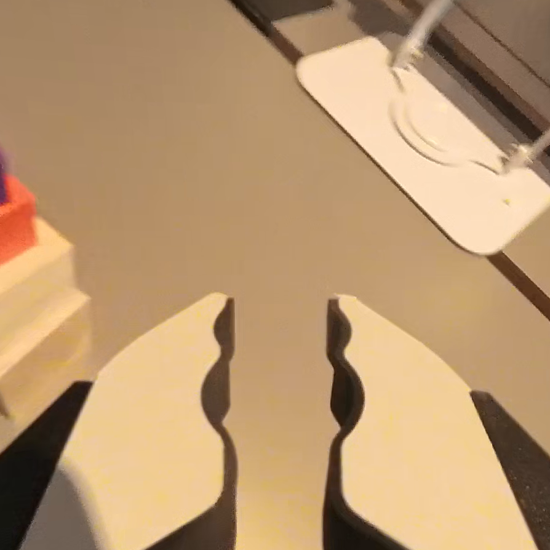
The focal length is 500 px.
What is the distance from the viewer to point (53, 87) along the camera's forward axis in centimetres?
34.5

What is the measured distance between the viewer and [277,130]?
39.2 cm

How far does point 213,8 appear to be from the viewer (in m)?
0.45

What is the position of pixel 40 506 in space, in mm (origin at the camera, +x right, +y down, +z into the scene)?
(-33, 33, 66)

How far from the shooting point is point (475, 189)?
425 mm

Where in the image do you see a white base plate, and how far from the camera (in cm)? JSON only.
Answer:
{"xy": [425, 144], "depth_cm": 42.7}

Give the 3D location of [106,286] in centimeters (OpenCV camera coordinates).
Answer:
(-9.3, 0.9, 27.7)

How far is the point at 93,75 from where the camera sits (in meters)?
0.36

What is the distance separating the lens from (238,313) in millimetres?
294

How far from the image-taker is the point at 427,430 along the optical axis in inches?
3.13

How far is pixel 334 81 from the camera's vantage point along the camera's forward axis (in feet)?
1.45
